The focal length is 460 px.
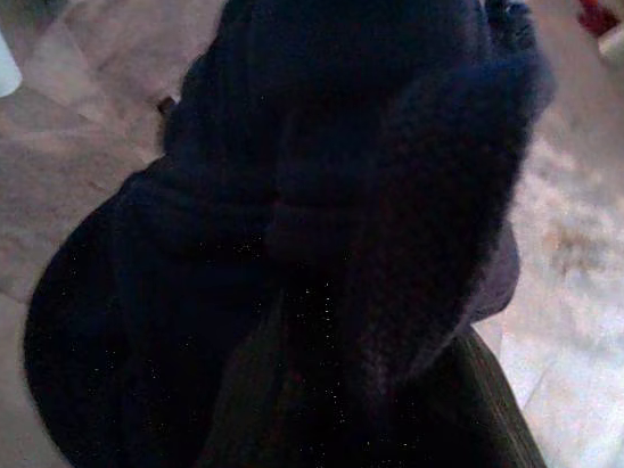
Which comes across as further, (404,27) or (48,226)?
(48,226)

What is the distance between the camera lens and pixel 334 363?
0.06m

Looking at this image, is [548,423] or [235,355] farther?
[548,423]

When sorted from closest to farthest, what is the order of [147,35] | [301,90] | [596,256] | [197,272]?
[301,90]
[197,272]
[147,35]
[596,256]

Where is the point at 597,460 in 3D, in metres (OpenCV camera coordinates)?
(0.537, 0.427, 0.874)

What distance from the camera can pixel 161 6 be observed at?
34.76 inches

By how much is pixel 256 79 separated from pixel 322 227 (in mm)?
35

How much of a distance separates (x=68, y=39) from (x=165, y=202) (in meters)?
0.87

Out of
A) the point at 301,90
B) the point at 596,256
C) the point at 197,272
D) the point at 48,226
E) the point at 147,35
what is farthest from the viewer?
the point at 596,256

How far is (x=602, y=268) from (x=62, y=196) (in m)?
1.12

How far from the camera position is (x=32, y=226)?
2.231ft

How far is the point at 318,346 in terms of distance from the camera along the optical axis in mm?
63

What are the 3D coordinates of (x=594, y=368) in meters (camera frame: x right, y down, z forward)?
(0.580, 0.275, 0.943)

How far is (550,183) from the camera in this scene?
3.556 feet

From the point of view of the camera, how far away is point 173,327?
4.36 inches

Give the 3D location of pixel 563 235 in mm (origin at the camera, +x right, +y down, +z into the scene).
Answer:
(572, 3, 1039)

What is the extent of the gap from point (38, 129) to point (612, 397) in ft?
3.89

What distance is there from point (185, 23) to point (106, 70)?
192mm

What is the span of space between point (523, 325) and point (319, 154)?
964 mm

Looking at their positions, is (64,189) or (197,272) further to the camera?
(64,189)

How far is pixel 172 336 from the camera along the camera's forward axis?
11.1 centimetres

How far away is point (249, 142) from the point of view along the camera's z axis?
94 mm

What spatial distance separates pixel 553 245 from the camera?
1.02m
